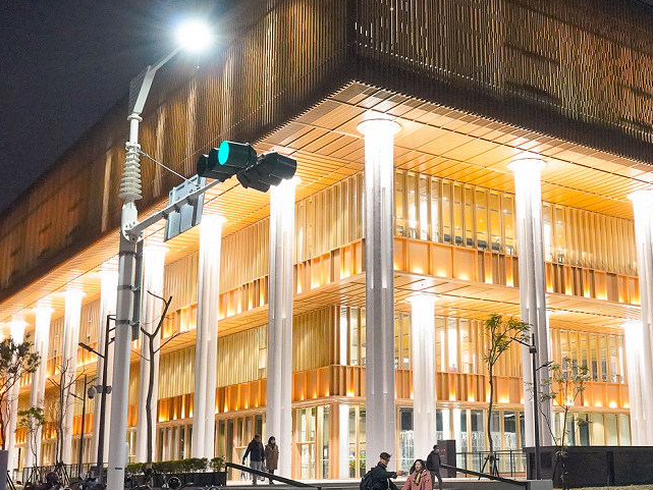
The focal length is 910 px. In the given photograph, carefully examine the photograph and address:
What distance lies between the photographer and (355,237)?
120ft

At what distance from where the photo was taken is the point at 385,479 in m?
18.2

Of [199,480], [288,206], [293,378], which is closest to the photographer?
[199,480]

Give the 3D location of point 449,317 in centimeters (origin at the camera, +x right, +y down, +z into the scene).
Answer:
(576, 339, 4230)

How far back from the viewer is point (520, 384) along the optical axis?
42.8m

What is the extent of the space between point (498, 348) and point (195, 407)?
12651 millimetres

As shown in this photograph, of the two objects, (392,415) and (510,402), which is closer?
(392,415)

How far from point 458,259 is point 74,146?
2677cm

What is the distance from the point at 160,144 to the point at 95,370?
2009cm

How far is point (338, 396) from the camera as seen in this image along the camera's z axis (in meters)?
38.4

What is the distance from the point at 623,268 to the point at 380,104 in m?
19.6

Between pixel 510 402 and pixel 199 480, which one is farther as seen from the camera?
pixel 510 402

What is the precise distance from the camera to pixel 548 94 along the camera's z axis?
32.1m

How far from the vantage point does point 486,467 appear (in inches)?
1632

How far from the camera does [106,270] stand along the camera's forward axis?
170 feet

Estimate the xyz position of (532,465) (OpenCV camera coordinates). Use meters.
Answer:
(6.68, 7.18, 29.19)

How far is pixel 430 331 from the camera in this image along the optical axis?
3941 cm

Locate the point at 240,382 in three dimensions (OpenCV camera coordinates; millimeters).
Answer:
(-4224, 6882, 46584)

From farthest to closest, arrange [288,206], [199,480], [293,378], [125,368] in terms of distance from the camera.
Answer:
[293,378] > [288,206] > [199,480] > [125,368]

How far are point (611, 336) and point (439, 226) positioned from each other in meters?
16.8

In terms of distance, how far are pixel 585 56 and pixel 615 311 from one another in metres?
14.9

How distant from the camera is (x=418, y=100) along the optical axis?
29.0 metres
